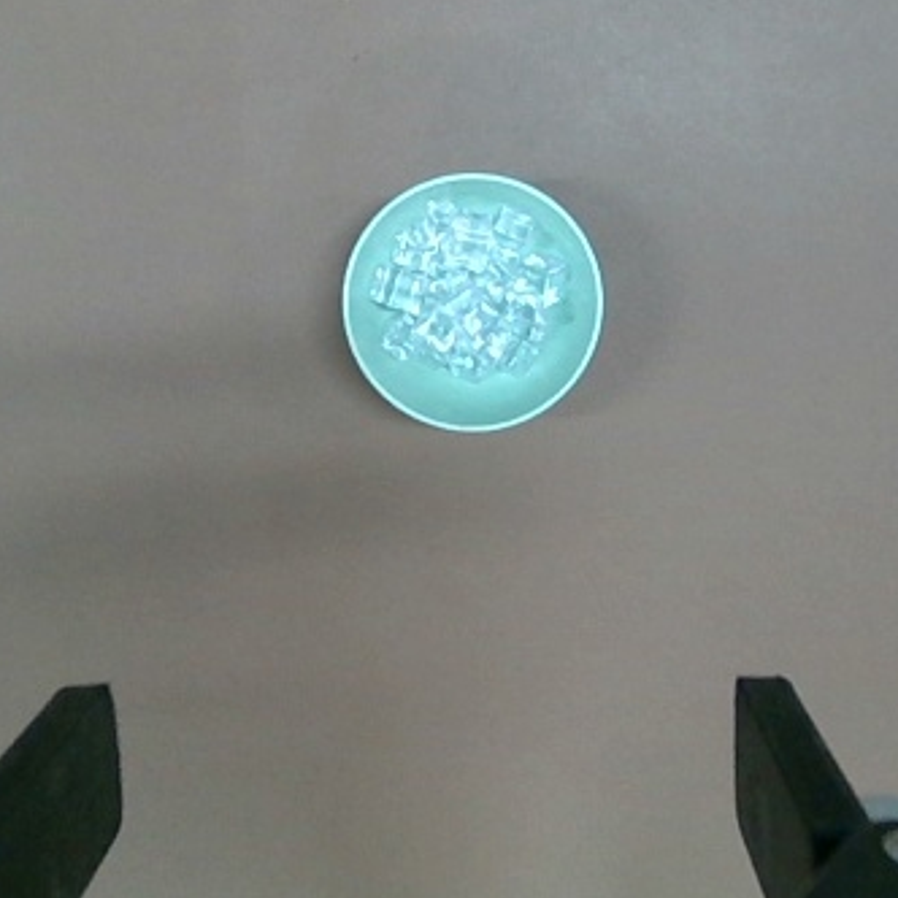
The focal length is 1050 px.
Q: alignment move for the ice @ (469,293), in centimetres?
A: 0.0 to the right and 2.6 up
Q: In this camera frame, is the bowl @ (361,315) above or below where the gripper is pointing, i.e. should it move up or down?
A: up
Q: Does the bowl @ (361,315) lie left or right of the jaws?
A: left
Q: how far is the ice @ (469,293) in front of gripper along the direction its pointing
I need it in centimetres. Leave out the unit.
A: 41.3
